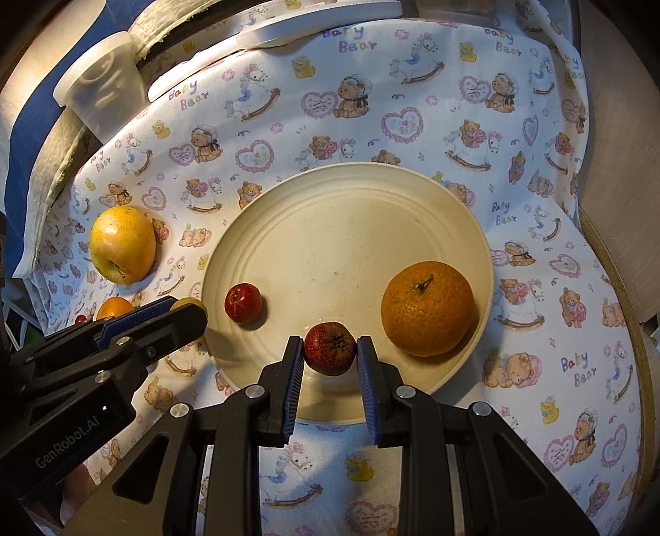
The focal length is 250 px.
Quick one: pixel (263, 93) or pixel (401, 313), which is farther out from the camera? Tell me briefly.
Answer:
Farther: pixel (263, 93)
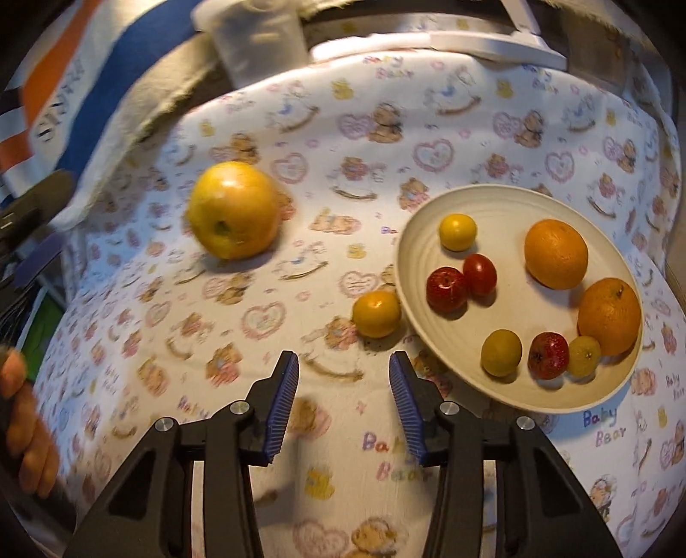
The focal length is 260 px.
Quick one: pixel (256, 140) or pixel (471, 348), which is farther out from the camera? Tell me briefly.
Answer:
Farther: pixel (256, 140)
